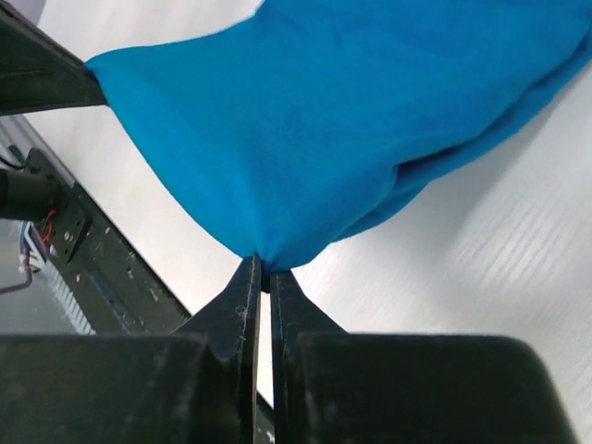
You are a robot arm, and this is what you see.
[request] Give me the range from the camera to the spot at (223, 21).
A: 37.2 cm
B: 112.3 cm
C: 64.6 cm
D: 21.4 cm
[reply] A
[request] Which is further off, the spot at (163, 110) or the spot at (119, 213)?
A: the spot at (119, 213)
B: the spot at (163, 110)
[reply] A
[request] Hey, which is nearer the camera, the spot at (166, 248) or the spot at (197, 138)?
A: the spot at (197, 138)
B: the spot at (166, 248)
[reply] A
